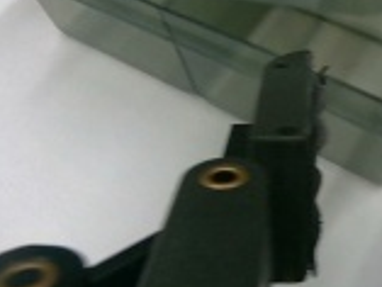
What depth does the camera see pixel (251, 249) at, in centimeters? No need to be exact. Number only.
6
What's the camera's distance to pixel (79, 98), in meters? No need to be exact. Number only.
0.18
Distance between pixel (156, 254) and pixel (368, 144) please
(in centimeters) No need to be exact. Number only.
7
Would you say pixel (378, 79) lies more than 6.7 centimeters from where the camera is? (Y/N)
Y
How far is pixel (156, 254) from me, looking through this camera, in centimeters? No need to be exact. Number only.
6
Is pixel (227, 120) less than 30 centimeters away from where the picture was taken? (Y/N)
Y
